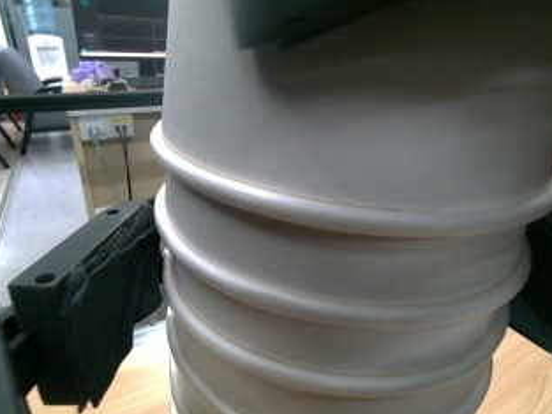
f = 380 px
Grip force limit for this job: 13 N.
### Compare the depth of point (59, 104) and point (364, 367); which is closer to the camera?
The nearer one is point (364, 367).

### So how far away from us is the ribbed rims at (339, 310) in this picture?
About 54 millimetres.

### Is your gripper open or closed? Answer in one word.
Open

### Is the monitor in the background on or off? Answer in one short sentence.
The monitor is on.

### Given point (487, 307) and point (16, 53), return the one farther from the camera.
That would be point (16, 53).

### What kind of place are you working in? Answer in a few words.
An office or lab

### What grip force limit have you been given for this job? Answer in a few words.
13 N

### Less than 700 millimetres from the camera: is that where point (113, 117) is?
no

